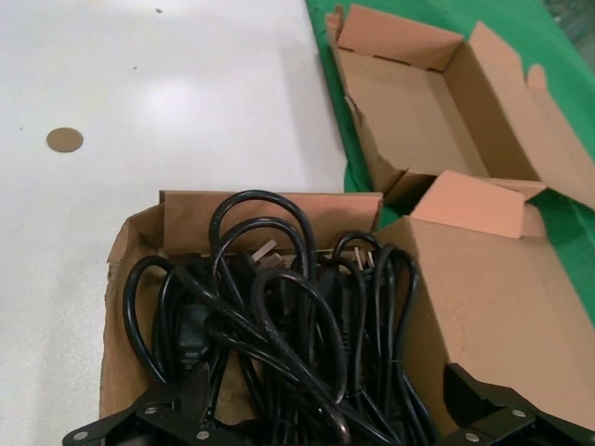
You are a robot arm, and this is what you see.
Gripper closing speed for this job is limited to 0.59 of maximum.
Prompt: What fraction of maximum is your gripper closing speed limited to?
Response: My gripper closing speed is limited to 0.59 of maximum.

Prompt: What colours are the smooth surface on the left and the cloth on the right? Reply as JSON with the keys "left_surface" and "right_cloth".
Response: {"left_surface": "white", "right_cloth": "green"}

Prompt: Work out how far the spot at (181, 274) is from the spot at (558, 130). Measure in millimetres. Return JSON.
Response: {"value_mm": 599}

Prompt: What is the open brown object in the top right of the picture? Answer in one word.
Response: Box

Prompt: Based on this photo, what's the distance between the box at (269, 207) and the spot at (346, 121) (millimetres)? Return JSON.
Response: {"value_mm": 184}

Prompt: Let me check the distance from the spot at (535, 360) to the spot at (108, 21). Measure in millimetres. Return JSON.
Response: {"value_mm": 536}

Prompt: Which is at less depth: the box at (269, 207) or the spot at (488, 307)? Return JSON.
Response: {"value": "box at (269, 207)"}

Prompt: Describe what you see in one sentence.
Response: An open cardboard box full of black power cables sits in front of my gripper, with an empty cardboard box on green cloth at the upper right and a white surface with a small round brown disc on the left.

